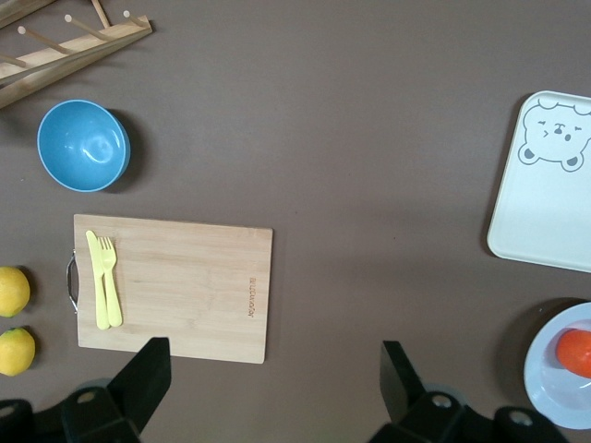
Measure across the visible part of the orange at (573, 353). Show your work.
Physical span ≈ 6.6 cm
Opposite edges: (573, 329), (573, 372)
Span in the image = 372 − 329 = 43 px
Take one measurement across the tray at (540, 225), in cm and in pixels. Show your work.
Physical span ≈ 27.3 cm
Opposite edges: (539, 92), (539, 263)
Span in the image = 263 − 92 = 171 px
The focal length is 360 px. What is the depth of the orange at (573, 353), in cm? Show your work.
Depth = focal length × physical span / span in the image = 360 × 6.6 / 43 = 55.3 cm
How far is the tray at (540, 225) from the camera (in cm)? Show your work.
Depth = focal length × physical span / span in the image = 360 × 27.3 / 171 = 57.5 cm
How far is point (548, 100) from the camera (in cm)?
54.9
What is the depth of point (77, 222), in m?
0.591
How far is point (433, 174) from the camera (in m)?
0.576
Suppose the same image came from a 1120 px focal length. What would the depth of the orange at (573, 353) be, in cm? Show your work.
Depth = focal length × physical span / span in the image = 1120 × 6.6 / 43 = 171.9 cm
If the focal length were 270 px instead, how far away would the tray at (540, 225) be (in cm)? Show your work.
Depth = focal length × physical span / span in the image = 270 × 27.3 / 171 = 43.1 cm
